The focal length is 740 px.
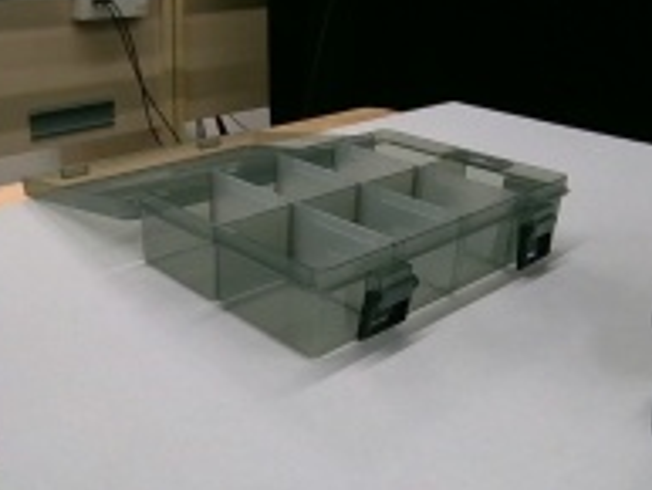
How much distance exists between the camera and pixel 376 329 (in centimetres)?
31.2

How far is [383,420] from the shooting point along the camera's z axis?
265 millimetres

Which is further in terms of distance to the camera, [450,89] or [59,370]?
[450,89]

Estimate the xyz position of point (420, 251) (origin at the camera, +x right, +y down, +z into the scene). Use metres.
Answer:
(0.039, 0.003, 0.325)

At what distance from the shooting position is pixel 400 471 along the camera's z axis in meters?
0.240

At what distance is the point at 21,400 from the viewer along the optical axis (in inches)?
10.07

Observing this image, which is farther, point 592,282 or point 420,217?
point 592,282

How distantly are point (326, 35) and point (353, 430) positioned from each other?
128.8 cm

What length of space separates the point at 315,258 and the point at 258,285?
4.1cm

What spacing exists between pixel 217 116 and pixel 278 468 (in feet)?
4.963

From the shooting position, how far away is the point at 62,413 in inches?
9.88

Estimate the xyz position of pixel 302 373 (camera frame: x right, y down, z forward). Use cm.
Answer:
(-1.0, 5.1, 28.8)

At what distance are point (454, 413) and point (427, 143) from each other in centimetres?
22.6

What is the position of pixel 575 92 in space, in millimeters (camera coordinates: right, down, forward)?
(354, -218, 1113)

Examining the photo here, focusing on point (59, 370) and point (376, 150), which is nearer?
point (59, 370)

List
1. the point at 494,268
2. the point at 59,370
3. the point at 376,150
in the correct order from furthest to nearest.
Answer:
the point at 376,150
the point at 494,268
the point at 59,370

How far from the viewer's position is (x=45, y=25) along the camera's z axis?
4.446 feet

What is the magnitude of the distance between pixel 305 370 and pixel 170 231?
101mm

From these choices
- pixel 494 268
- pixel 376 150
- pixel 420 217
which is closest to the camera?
pixel 420 217

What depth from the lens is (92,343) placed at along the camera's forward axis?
0.974ft

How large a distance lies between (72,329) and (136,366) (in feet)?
0.138

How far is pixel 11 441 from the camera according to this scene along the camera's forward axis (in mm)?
236

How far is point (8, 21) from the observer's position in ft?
4.292
